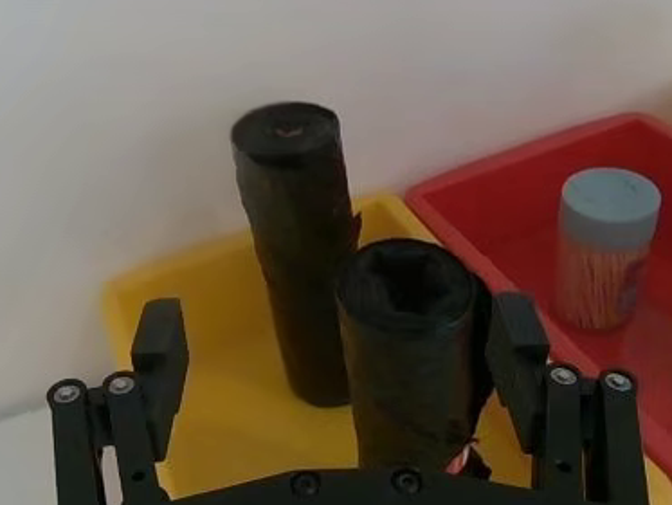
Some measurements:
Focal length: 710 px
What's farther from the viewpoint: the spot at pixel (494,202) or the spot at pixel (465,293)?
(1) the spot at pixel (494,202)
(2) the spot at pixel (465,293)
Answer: (1) the spot at pixel (494,202)
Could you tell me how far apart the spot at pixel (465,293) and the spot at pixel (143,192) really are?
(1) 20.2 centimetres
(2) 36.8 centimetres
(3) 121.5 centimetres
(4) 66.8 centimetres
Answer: (1) 20.2 centimetres
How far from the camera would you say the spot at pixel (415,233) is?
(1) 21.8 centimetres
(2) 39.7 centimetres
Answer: (2) 39.7 centimetres
